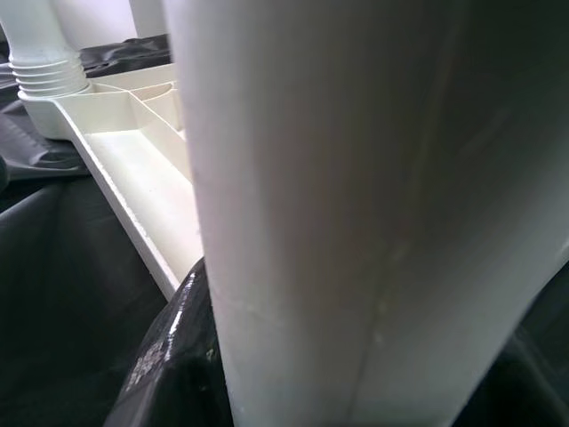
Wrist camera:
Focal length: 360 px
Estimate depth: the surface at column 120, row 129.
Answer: Seen from the camera, the surface at column 120, row 129 lies at a depth of 30.7 cm.
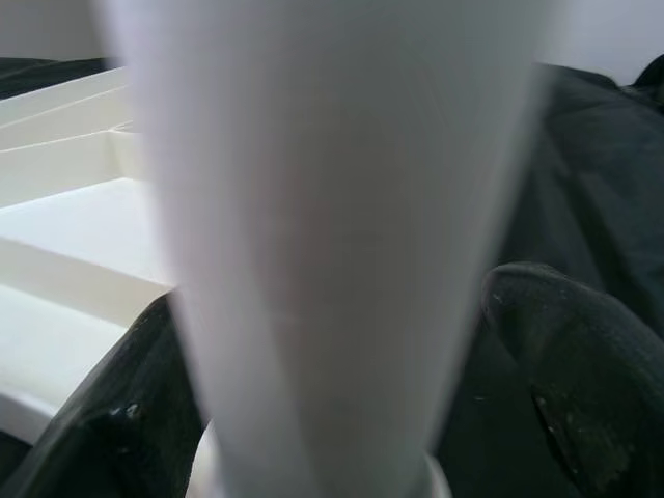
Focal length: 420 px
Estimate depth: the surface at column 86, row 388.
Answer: Seen from the camera, the surface at column 86, row 388 lies at a depth of 6.3 cm.
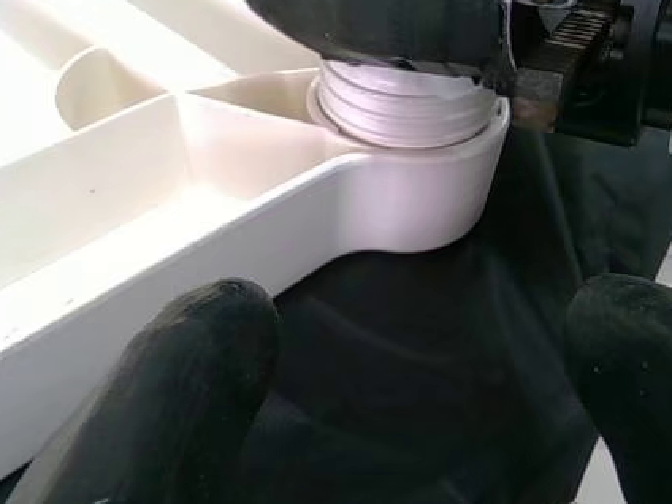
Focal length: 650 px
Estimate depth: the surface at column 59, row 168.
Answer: Seen from the camera, the surface at column 59, row 168 lies at a depth of 11.1 cm.
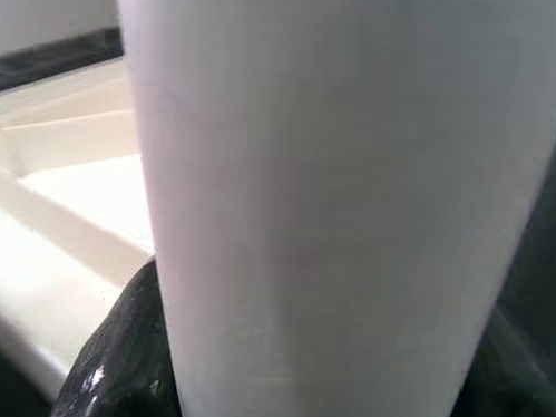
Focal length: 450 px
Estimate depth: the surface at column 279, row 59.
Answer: Seen from the camera, the surface at column 279, row 59 lies at a depth of 4.2 cm.
